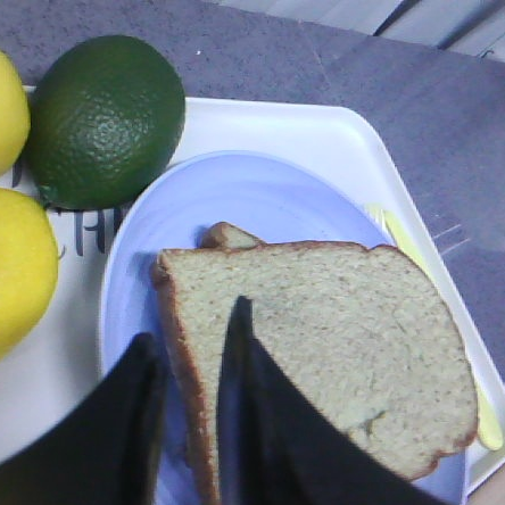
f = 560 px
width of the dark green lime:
0.067 meters
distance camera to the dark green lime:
0.226 meters
